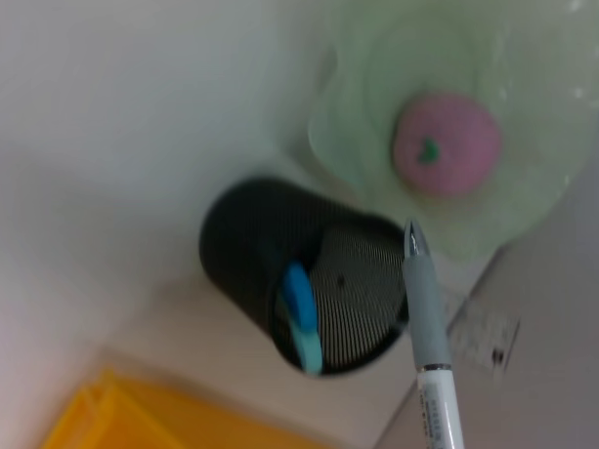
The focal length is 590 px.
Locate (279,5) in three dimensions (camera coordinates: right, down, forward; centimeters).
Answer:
(-1.1, -12.3, 33.4)

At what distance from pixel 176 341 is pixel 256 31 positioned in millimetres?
185

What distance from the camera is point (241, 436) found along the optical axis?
0.347m

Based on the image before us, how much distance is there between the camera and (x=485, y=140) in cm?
36.1

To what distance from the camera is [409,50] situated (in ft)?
1.235

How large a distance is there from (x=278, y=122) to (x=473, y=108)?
0.404ft

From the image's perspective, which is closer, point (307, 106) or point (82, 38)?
point (82, 38)

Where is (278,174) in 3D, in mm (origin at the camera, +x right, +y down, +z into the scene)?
(-12, -31, 358)

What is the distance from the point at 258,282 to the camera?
278mm

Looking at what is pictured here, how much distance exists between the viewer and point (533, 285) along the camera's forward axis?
43.4 centimetres

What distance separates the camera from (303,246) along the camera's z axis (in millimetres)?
269

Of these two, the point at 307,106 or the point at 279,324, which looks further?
the point at 307,106

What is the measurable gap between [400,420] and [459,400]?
0.048 metres

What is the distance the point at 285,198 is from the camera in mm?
314

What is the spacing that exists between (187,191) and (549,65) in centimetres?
26.0

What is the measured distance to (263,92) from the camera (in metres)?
0.341

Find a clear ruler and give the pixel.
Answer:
(486,332)

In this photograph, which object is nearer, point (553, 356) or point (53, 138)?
point (53, 138)
